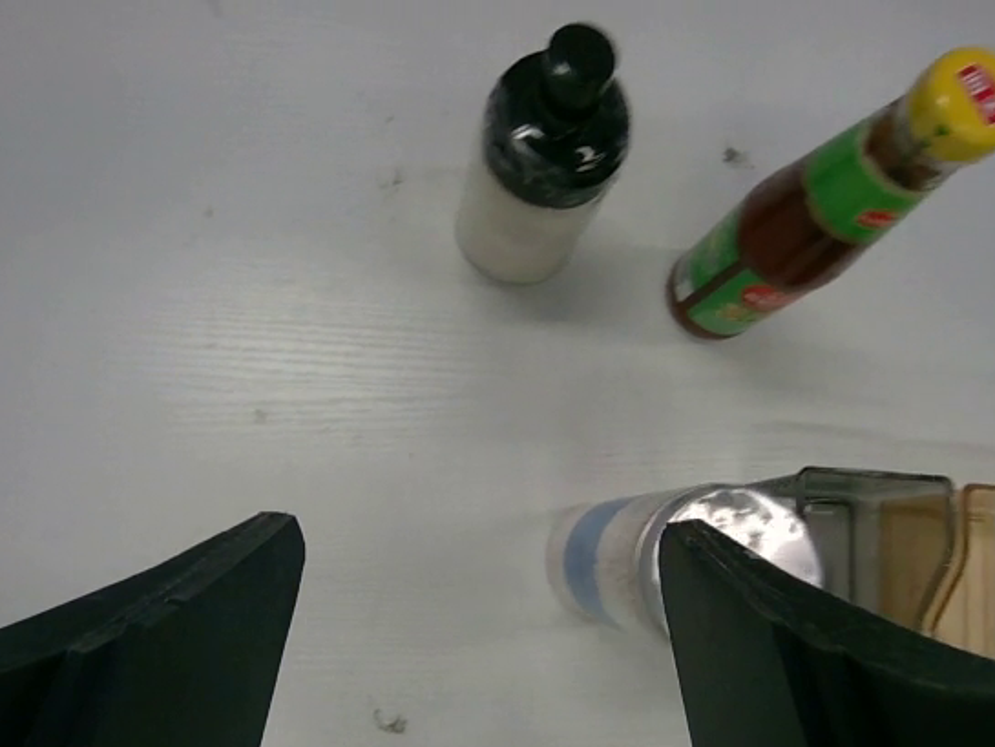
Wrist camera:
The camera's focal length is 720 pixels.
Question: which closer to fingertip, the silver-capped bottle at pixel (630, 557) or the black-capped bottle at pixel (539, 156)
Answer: the silver-capped bottle

